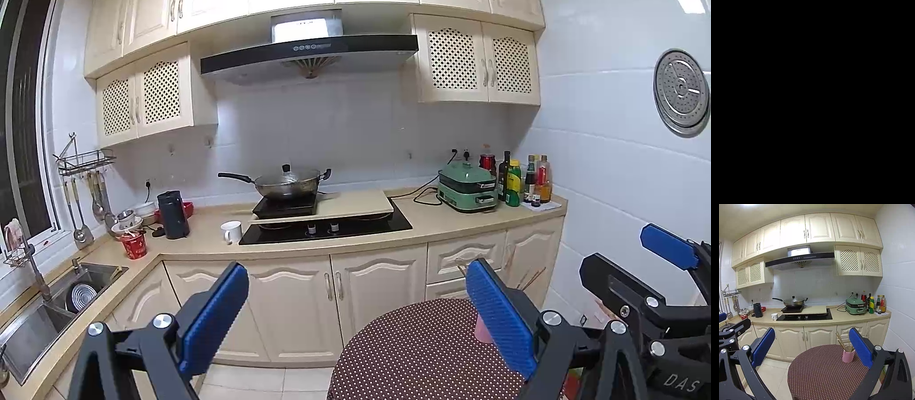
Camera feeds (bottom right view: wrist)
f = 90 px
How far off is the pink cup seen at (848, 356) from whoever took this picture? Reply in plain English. The camera sees the pink cup seen at (848, 356) at a depth of 509 millimeters.
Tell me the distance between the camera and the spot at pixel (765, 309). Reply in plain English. The distance from the camera to the spot at pixel (765, 309) comes out to 1608 millimeters.
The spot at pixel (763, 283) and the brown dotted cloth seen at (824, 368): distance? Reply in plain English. Measured in 3D, the distance from the spot at pixel (763, 283) to the brown dotted cloth seen at (824, 368) is 1407 millimeters.
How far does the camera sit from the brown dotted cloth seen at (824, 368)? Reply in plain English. The distance from the camera to the brown dotted cloth seen at (824, 368) is 498 millimeters.
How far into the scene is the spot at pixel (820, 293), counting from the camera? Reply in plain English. In camera coordinates, the spot at pixel (820, 293) has a depth of 1552 millimeters.
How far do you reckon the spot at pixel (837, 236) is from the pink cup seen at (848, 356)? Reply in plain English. The distance from the spot at pixel (837, 236) to the pink cup seen at (848, 356) is 1259 millimeters.
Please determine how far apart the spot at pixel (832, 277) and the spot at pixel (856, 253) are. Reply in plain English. Measured point to point, the spot at pixel (832, 277) and the spot at pixel (856, 253) are 556 millimeters apart.
